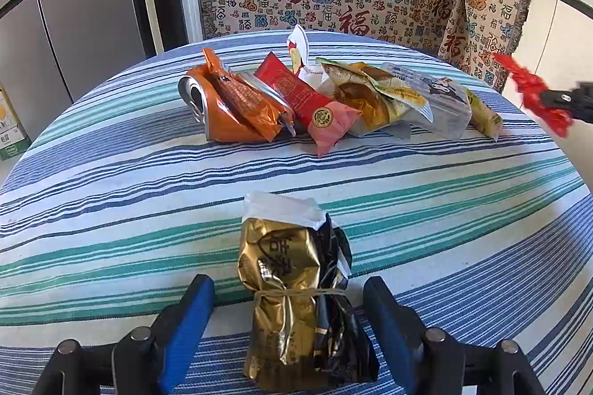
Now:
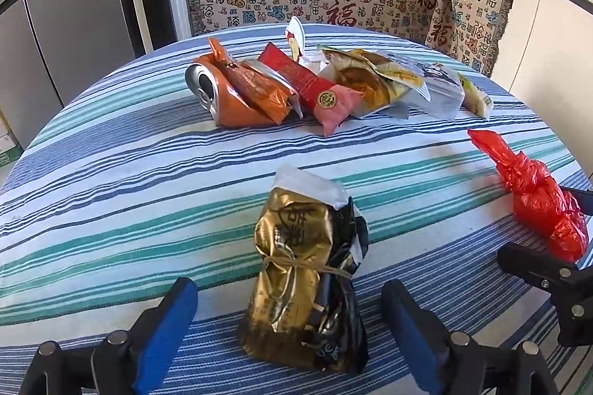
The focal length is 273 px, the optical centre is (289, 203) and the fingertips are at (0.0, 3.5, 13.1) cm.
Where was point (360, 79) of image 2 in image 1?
[360, 96]
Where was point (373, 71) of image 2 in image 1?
[373, 88]
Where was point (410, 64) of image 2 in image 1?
[416, 79]
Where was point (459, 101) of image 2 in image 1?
[466, 120]
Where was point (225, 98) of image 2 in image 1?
[215, 112]
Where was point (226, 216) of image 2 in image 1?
[206, 238]
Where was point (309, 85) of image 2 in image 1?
[304, 100]
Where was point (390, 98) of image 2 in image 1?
[389, 118]
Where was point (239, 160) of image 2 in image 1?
[226, 178]
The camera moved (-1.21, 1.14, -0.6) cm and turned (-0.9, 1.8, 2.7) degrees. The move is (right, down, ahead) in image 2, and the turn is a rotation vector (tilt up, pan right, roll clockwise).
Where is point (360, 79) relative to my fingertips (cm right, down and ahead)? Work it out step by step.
Match in image 1: (360, 96)
Lens distortion: too large to triangulate
Depth ≈ 17.4 cm
Right of the camera ≈ 5.1 cm
Down from the camera ≈ -8.7 cm
Offset = (right, down, depth) - fingertips = (5.1, -8.7, 17.4) - (0.0, 3.5, 13.1) = (5.1, -12.2, 4.3) cm
Between the fingers? no
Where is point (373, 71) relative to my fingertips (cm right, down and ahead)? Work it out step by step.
Match in image 1: (373, 88)
Lens distortion: too large to triangulate
Depth ≈ 16.6 cm
Right of the camera ≈ 5.8 cm
Down from the camera ≈ -9.1 cm
Offset = (right, down, depth) - fingertips = (5.8, -9.1, 16.6) - (0.0, 3.5, 13.1) = (5.8, -12.6, 3.5) cm
Between the fingers? no
